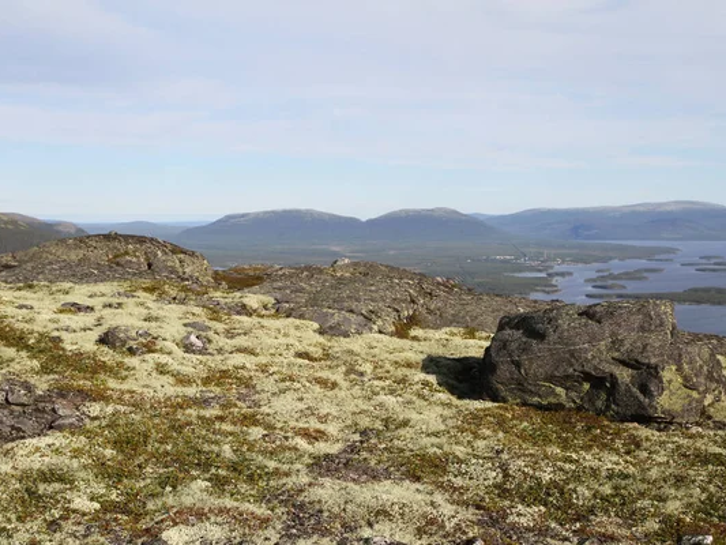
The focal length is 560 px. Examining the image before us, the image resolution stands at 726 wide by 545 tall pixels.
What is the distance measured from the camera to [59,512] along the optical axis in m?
14.5

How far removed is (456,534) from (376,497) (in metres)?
2.80

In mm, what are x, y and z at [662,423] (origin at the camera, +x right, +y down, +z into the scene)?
(13651, 6870, 25656)

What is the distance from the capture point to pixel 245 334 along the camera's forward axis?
36.7 meters

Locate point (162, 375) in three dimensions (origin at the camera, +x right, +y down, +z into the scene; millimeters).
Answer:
(-10223, 5255, 28109)

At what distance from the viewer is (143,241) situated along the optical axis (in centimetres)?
6079

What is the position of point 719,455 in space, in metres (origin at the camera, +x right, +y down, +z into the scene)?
(13.26, 6.82, 20.97)

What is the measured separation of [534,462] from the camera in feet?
66.8

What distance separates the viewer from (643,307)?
28.9 m

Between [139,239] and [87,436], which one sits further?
[139,239]

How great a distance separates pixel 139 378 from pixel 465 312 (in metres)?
30.6

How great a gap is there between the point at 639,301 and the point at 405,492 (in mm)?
18621

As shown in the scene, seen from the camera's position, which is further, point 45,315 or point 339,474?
point 45,315

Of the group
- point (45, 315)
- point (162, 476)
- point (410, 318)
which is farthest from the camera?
point (410, 318)

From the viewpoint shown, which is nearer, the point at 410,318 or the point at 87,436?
the point at 87,436

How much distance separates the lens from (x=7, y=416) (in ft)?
65.5

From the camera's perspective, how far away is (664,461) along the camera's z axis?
20.8m

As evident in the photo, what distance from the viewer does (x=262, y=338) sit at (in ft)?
119

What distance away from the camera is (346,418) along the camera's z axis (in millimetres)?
24894

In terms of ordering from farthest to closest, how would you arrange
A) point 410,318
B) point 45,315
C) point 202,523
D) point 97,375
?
point 410,318 > point 45,315 > point 97,375 > point 202,523

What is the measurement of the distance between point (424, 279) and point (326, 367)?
91.5 feet

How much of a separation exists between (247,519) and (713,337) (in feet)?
176

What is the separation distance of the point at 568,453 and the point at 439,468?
18.2 feet
